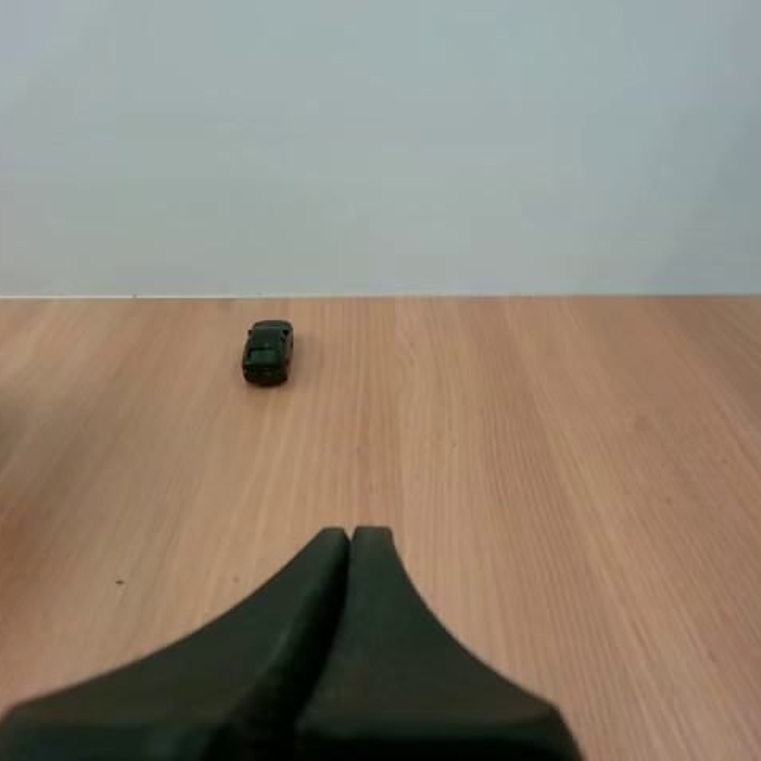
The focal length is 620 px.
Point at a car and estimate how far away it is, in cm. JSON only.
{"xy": [265, 351], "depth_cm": 38.0}
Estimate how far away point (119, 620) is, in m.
0.245
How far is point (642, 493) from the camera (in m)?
0.314
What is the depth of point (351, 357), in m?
0.413
